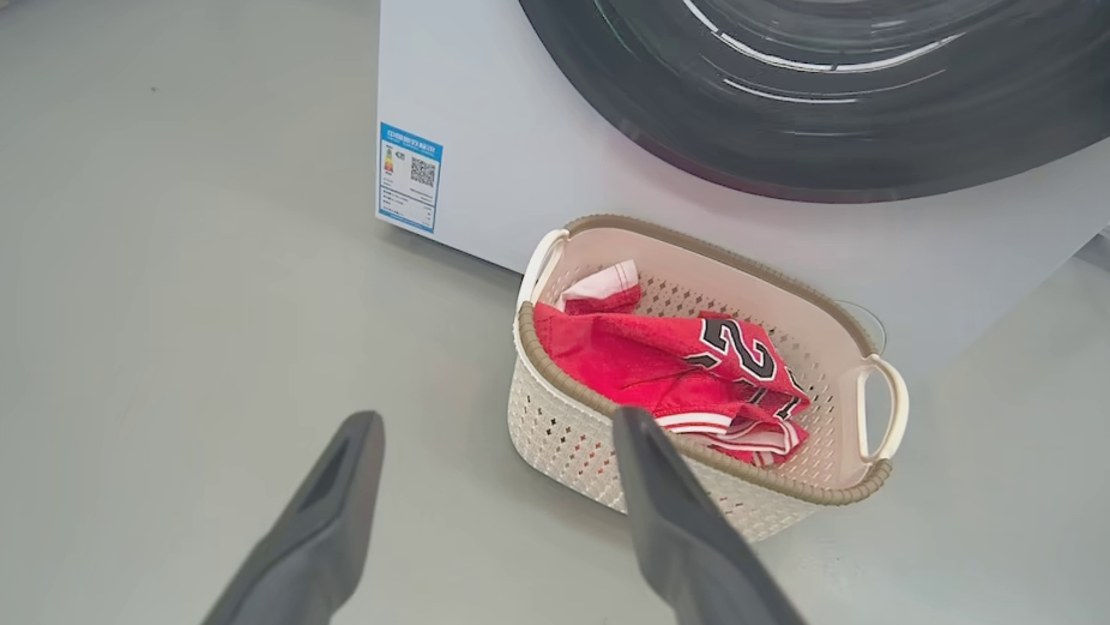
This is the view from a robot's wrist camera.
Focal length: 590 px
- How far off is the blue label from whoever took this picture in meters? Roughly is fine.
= 0.59
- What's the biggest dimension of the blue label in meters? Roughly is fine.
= 0.10
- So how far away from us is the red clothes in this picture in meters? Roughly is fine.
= 0.50
